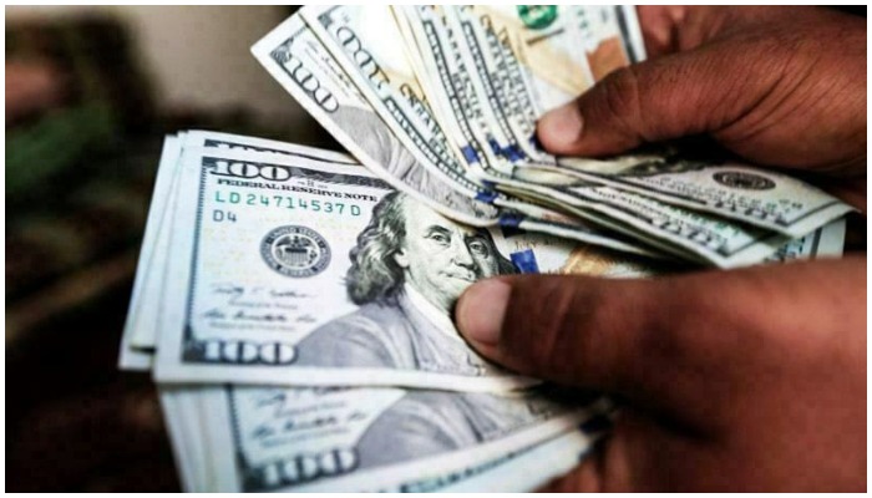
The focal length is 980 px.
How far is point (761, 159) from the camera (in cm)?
35.2
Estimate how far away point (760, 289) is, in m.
0.24
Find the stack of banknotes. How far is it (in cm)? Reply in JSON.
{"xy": [399, 245], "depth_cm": 31.2}
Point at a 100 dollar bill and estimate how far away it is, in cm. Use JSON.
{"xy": [371, 436], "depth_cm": 26.7}
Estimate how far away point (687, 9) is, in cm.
40.7
